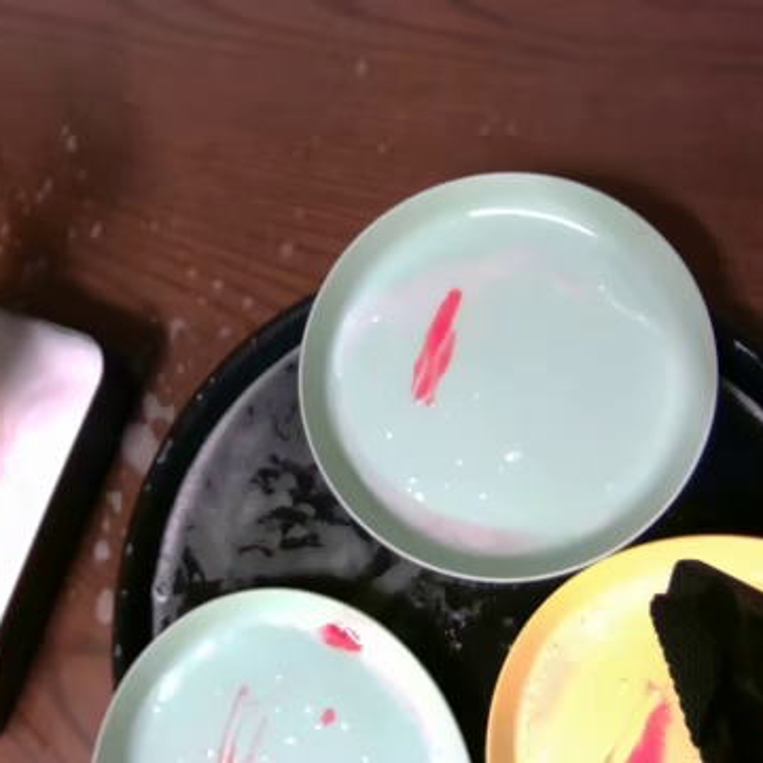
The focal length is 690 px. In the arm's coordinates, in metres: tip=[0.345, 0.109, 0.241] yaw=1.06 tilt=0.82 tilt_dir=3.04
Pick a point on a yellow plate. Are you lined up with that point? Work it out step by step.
Yellow plate: at (586, 691)
Spot straight below the gripper: (518, 606)
Offset right in the image ≈ 0.024 m
Offset up in the image ≈ -0.033 m
Image right, in the arm's axes = (cos(yaw), sin(yaw)) = (cos(1.06), sin(1.06)) = (0.489, 0.872)
Image up, in the arm's axes = (-sin(yaw), cos(yaw)) = (-0.872, 0.489)
Move = offset right · image right + offset up · image up = 0.024 · (0.489, 0.872) + (-0.033) · (-0.872, 0.489) = (0.041, 0.005) m
Goal = tip + move = (0.345, 0.109) + (0.041, 0.005) = (0.386, 0.114) m
Length of the move = √(0.041² + 0.005²) = 0.041 m
Lined up (within 0.02 m)? 0.041 ≥ 0.02, so no
